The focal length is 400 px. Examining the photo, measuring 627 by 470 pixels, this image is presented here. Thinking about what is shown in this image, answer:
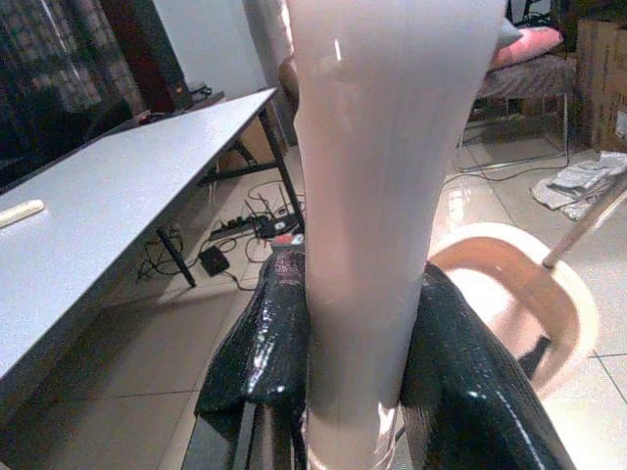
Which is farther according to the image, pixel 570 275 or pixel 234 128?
pixel 234 128

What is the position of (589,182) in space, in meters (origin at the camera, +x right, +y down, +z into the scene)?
(0.873, -0.171, 1.276)

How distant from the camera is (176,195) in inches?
25.68

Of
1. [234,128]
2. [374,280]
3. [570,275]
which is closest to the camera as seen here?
[374,280]

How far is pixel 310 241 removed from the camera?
2.56 inches

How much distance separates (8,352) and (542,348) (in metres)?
0.625

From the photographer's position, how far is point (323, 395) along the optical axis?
0.075 metres

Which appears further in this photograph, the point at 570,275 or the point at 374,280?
the point at 570,275

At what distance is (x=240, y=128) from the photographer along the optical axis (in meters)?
0.923

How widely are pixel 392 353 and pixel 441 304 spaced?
0.015 metres

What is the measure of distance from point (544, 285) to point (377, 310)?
554mm

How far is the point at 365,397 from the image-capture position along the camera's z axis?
0.074 meters

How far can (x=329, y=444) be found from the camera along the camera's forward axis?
0.085 meters

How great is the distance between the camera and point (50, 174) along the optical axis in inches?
41.85

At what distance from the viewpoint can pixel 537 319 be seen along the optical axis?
557mm

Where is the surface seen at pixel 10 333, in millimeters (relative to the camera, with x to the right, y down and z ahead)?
(-318, 101, 409)

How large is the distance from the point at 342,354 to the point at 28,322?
47.3 centimetres

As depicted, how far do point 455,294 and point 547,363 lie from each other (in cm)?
53.5

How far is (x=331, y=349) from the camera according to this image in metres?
0.071

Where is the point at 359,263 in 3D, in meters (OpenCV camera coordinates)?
(0.006, 0.004, 0.062)

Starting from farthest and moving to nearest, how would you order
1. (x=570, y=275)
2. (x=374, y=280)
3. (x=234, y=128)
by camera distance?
1. (x=234, y=128)
2. (x=570, y=275)
3. (x=374, y=280)

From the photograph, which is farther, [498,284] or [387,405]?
[498,284]
